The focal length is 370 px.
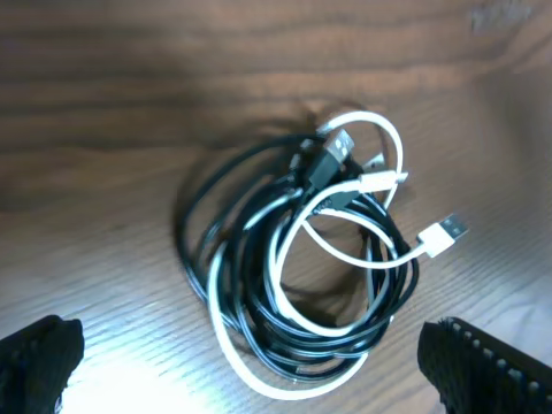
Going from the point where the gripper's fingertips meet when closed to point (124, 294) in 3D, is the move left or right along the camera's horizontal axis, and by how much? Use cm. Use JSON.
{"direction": "left", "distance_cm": 5.5}

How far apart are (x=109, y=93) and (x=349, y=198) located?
0.116 metres

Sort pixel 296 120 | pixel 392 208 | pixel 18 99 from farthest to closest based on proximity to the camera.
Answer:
pixel 392 208 > pixel 296 120 > pixel 18 99

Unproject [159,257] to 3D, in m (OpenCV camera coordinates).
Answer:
(-0.050, 0.021, 0.156)

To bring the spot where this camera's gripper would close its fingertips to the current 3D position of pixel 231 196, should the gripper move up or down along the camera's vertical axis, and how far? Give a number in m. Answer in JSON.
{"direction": "up", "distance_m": 0.039}

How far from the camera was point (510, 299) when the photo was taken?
291 mm

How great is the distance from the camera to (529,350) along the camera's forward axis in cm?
30.5

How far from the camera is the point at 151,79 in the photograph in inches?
6.07

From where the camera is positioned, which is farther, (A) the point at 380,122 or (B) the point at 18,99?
(A) the point at 380,122

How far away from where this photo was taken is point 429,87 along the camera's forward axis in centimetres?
24.5

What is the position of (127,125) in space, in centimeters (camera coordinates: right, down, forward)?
(-6.1, -3.3, 14.9)

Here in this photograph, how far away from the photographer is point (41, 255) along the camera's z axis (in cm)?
13.3

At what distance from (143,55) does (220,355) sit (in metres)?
0.136

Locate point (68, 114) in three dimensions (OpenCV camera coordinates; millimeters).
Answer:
(-80, -36, 138)

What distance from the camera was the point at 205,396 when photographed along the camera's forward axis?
0.544 feet

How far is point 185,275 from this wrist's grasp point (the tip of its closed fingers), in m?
0.074

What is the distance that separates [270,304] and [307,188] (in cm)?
5.5

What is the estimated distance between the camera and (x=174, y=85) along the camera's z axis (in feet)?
0.522

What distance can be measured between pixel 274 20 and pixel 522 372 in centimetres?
17.4

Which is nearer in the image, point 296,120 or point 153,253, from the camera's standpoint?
point 153,253

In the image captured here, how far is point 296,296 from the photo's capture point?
19.2 cm

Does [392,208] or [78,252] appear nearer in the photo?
[78,252]

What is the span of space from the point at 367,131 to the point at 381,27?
0.210 ft

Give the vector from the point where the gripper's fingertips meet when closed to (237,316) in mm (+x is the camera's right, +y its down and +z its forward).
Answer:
(-10, 14, 68)

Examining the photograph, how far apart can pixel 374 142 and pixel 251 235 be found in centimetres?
9.8

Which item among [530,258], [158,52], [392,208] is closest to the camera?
[158,52]

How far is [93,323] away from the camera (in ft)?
0.466
